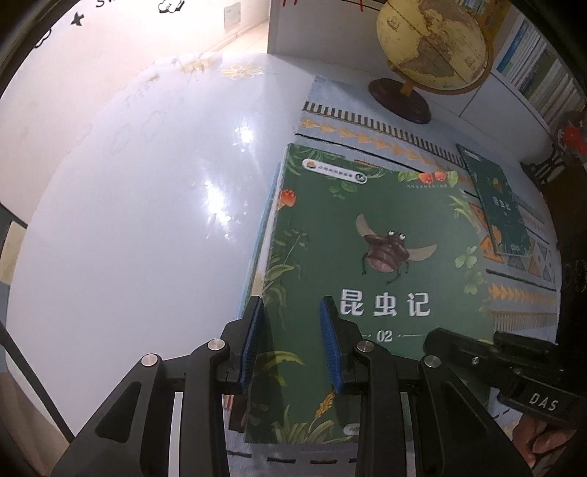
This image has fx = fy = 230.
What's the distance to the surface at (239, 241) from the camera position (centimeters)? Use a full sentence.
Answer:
In this image, the depth of the surface at (239, 241) is roughly 20.8 cm.
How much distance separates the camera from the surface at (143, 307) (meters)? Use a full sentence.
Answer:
From where the picture was taken, the surface at (143, 307) is about 0.173 m away.
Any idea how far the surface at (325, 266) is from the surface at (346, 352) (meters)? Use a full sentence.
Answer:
The vector from the surface at (325, 266) to the surface at (346, 352) has a length of 0.070 m.
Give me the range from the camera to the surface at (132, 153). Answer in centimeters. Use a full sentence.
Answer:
Looking through the camera, the surface at (132, 153) is about 23.6 cm away.
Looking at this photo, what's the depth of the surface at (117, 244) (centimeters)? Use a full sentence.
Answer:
The range from the camera to the surface at (117, 244) is 19.1 cm.
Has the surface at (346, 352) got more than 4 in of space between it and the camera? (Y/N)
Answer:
N
